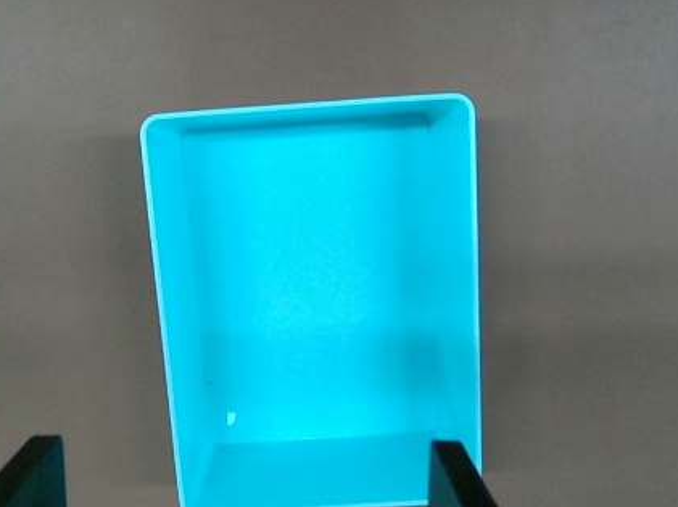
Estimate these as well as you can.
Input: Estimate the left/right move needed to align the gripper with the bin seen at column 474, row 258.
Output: 14.8 centimetres to the right
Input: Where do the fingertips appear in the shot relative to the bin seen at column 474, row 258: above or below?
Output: below
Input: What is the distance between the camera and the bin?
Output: 46.4 centimetres
